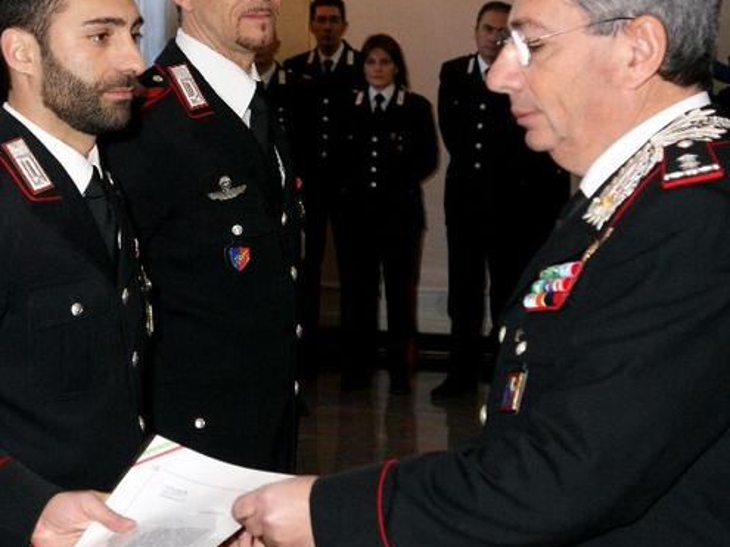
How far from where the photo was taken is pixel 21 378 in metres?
2.39

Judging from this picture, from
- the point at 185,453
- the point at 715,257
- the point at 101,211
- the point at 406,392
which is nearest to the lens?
the point at 715,257

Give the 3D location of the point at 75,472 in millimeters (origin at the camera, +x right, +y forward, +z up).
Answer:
(-445, 2420, -306)

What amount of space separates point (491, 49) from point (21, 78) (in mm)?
4803

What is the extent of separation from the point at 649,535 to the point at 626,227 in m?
0.35

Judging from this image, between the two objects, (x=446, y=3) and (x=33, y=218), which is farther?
(x=446, y=3)

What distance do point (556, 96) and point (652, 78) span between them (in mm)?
119

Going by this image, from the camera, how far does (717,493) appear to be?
1836mm

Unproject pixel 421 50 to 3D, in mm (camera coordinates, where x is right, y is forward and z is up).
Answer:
(326, 9226, 1301)

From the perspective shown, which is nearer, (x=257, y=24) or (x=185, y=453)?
(x=185, y=453)

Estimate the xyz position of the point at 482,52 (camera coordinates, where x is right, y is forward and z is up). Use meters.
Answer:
(0.59, 7.88, 1.10)

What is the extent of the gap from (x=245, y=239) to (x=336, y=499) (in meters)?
1.28

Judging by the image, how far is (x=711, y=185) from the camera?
1.80 m

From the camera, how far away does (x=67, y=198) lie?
2.51 m

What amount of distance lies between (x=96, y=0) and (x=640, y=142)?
1.13 meters

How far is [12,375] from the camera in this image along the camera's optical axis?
239 cm

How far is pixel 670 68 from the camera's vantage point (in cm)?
194

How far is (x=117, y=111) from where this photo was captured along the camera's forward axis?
263 cm

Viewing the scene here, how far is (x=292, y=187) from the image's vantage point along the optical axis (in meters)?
3.34

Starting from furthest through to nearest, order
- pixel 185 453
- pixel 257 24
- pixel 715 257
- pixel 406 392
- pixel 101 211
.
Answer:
pixel 406 392, pixel 257 24, pixel 101 211, pixel 185 453, pixel 715 257

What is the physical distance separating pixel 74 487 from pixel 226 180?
0.90 meters

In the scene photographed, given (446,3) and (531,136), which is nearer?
(531,136)

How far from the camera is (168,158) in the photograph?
3.13 metres
